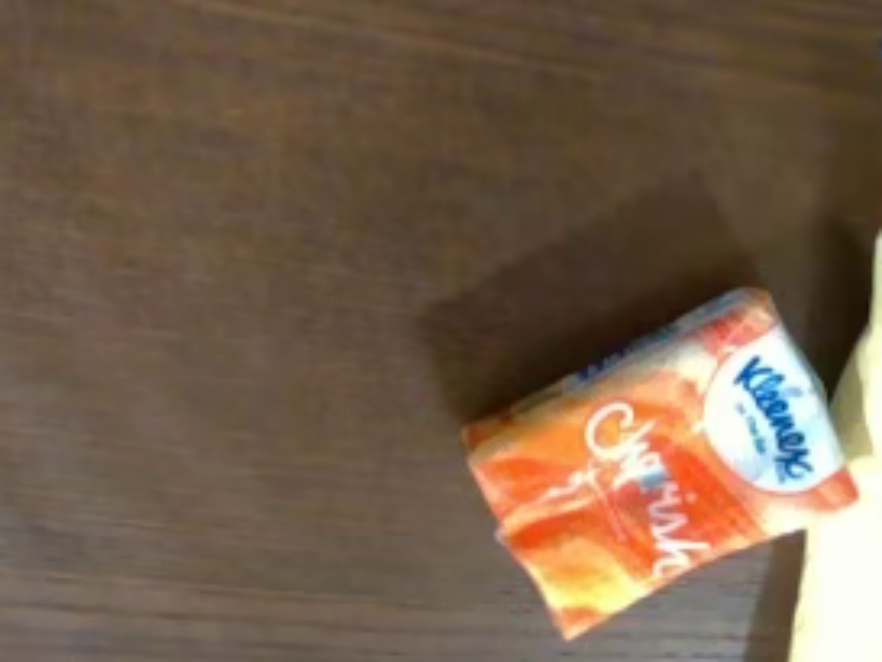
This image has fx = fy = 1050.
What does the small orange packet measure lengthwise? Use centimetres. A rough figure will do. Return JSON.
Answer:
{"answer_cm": 8}
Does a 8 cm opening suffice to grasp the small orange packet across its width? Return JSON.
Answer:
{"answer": true}
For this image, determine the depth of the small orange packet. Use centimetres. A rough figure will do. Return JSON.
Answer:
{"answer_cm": 23}
